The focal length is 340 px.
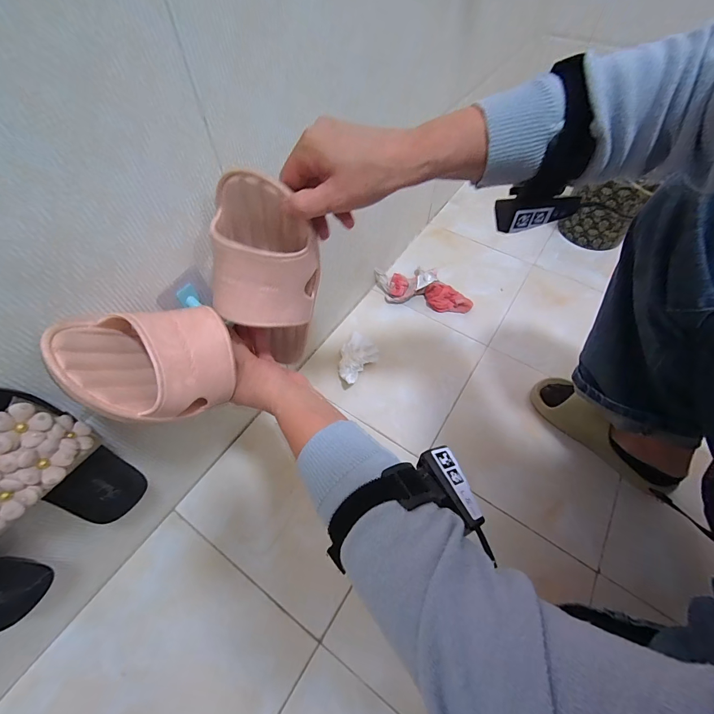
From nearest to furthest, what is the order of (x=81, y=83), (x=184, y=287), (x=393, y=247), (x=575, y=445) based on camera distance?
1. (x=81, y=83)
2. (x=184, y=287)
3. (x=575, y=445)
4. (x=393, y=247)

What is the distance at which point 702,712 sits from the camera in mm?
115

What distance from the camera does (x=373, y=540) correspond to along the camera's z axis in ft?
0.708

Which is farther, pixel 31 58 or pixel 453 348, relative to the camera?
pixel 453 348

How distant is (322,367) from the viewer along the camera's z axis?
2.290ft

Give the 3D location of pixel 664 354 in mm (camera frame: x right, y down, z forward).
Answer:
(374, -3, 410)

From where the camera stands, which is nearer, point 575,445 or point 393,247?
point 575,445

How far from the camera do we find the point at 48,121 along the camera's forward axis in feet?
0.711

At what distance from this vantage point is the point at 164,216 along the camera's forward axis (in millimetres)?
313

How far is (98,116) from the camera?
23.8 cm

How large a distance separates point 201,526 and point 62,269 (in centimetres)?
44.6

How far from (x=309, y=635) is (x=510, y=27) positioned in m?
1.401

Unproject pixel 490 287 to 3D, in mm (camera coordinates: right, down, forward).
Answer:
(329, -172, 832)

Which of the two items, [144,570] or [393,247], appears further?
[393,247]

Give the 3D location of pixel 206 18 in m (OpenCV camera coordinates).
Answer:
(-0.120, -0.269, 0.269)

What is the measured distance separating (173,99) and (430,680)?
1.399ft

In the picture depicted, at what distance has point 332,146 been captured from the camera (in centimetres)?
26.6

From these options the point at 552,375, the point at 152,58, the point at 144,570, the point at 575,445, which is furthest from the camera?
the point at 552,375

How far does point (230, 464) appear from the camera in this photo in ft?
1.974

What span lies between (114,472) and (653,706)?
44.4 centimetres

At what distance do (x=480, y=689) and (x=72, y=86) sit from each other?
41.1 cm

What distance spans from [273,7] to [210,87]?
108 millimetres

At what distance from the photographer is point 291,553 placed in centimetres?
53.2
